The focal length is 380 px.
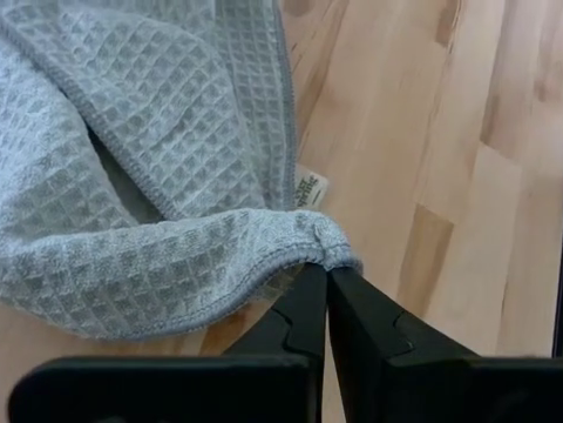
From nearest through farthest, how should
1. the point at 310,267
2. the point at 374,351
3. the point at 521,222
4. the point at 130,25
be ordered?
1. the point at 374,351
2. the point at 310,267
3. the point at 130,25
4. the point at 521,222

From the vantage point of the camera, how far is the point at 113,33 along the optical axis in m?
0.174

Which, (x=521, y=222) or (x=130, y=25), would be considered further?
(x=521, y=222)

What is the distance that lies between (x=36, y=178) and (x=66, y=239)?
2.7cm

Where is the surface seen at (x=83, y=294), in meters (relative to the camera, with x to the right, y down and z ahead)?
(-0.068, 0.029, 0.134)

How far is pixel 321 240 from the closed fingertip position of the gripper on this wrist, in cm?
1.2

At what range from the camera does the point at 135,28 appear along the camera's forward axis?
17.7cm

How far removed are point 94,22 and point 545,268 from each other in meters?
0.320

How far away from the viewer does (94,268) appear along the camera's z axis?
132mm

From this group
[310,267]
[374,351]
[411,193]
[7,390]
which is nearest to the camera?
[374,351]

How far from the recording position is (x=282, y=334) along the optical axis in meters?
0.063

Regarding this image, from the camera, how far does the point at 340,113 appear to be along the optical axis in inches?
9.15

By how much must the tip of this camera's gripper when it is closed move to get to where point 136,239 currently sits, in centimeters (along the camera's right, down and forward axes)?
(-6.5, -1.1, 2.5)

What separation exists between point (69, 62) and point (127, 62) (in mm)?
23

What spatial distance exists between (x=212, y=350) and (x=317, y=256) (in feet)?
0.336

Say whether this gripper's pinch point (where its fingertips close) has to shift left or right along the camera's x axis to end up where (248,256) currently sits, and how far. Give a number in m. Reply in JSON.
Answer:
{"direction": "left", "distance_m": 0.025}

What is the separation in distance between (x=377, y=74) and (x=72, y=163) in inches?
7.45

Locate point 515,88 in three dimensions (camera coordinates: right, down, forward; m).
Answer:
(0.188, -0.099, 0.296)

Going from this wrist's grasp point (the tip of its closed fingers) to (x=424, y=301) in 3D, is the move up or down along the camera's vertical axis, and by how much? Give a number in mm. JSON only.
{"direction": "down", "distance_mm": 35}

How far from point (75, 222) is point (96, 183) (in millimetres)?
17

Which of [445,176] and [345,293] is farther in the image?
[445,176]

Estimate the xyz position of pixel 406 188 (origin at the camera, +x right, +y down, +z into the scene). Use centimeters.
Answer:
(8.0, -1.4, 23.9)

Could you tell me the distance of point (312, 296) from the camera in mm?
80

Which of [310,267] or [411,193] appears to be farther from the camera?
[411,193]

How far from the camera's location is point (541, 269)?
0.874 feet

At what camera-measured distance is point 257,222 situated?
12.7 cm

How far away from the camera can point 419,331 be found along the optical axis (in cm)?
6.5
